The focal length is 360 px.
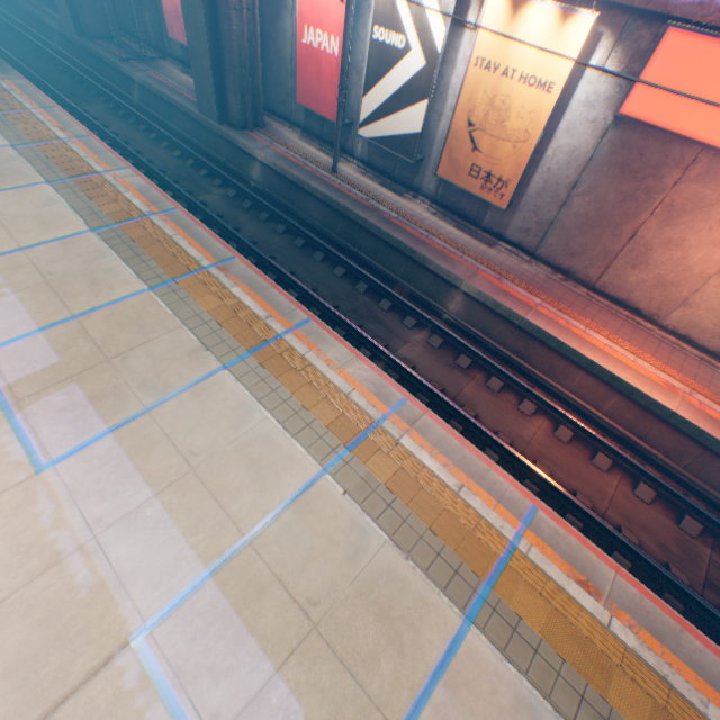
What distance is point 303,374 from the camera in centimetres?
756

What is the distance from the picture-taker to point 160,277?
8812 millimetres

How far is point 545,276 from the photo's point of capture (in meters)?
11.4

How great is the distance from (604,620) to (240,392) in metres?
7.06

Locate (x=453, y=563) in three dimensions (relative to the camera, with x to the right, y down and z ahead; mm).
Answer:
(1473, 3184, 5645)

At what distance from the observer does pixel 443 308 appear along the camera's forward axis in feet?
36.6

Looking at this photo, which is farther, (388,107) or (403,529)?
(388,107)

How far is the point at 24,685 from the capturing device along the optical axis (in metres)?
4.12

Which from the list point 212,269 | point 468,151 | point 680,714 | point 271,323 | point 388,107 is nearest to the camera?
point 680,714

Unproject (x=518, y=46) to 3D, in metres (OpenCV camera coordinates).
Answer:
(3.85, -7.64, 8.77)

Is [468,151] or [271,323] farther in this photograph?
[468,151]

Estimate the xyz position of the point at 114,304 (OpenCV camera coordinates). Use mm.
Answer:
(-5468, -1239, 8008)

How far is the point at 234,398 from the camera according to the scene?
6.92 meters

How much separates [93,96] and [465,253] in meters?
20.9

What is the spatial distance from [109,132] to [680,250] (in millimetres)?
20929

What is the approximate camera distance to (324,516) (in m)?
5.78

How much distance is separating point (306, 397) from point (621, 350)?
27.7 feet

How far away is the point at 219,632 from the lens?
4.68 meters

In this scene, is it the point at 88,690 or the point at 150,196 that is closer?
the point at 88,690

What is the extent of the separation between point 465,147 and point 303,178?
5.84 metres

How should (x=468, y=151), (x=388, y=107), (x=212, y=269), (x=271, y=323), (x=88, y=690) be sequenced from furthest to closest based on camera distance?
(x=388, y=107)
(x=468, y=151)
(x=212, y=269)
(x=271, y=323)
(x=88, y=690)

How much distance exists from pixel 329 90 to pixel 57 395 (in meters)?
13.1

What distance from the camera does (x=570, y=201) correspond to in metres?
10.2
